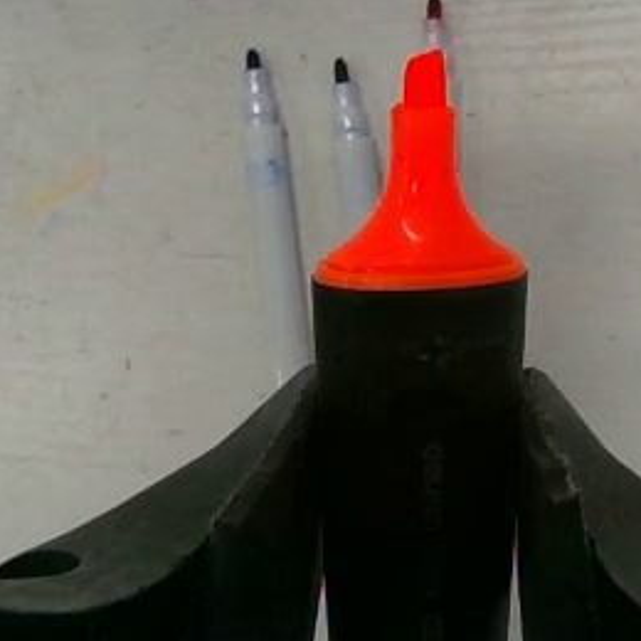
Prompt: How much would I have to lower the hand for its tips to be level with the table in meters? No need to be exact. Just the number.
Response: 0.07

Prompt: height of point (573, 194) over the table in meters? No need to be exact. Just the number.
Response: 0.00

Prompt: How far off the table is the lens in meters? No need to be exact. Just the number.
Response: 0.21

